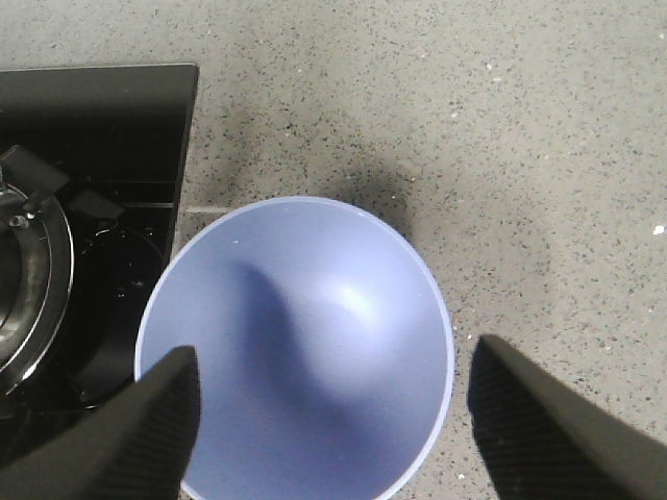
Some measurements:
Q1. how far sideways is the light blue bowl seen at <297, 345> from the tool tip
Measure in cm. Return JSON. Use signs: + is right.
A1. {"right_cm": -2.2}

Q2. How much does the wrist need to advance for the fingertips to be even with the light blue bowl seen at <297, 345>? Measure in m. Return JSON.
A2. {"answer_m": 0.161}

